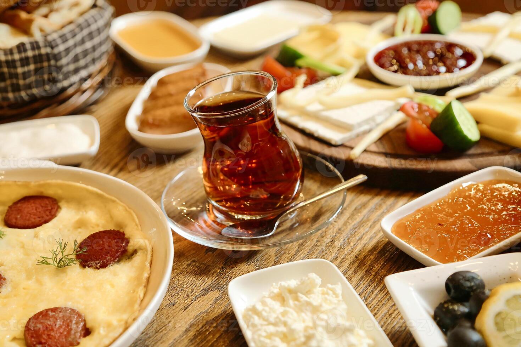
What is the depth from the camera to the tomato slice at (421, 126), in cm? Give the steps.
Edge pixels: (416, 102), (425, 153)
Physical size across the view ≈ 3.6 cm
Size in pixels = √((425 − 416)² + (153 − 102)²) = 52 px
Focal length ≈ 840 px
Distance from the camera = focal length × physical size ÷ size in pixels = 840 × 3.6 ÷ 52 = 58.2 cm
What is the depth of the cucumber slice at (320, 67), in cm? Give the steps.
Edge pixels: (296, 60), (344, 72)
Physical size across the view ≈ 4.2 cm
Size in pixels = √((344 − 296)² + (72 − 60)²) = 49 px
Distance from the camera = focal length × physical size ÷ size in pixels = 840 × 4.2 ÷ 49 = 72.0 cm
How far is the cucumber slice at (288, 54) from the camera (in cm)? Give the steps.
Edge pixels: (282, 45), (302, 57)
Physical size across the view ≈ 2.1 cm
Size in pixels = √((302 − 282)² + (57 − 45)²) = 23 px
Distance from the camera = focal length × physical size ÷ size in pixels = 840 × 2.1 ÷ 23 = 76.7 cm
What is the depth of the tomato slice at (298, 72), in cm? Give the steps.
Edge pixels: (287, 68), (318, 80)
Physical size across the view ≈ 2.9 cm
Size in pixels = √((318 − 287)² + (80 − 68)²) = 33 px
Distance from the camera = focal length × physical size ÷ size in pixels = 840 × 2.9 ÷ 33 = 73.8 cm
